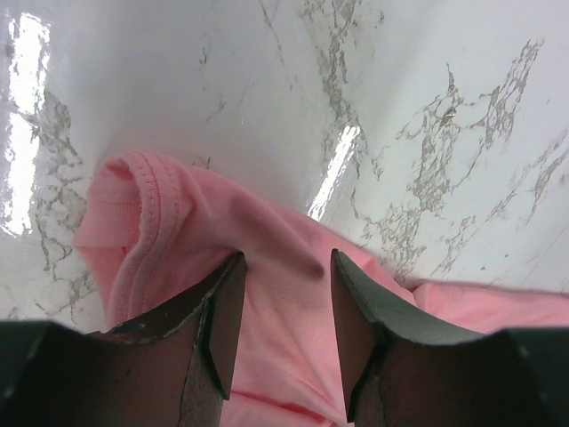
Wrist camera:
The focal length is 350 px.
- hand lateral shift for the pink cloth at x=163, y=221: 0.038 m left
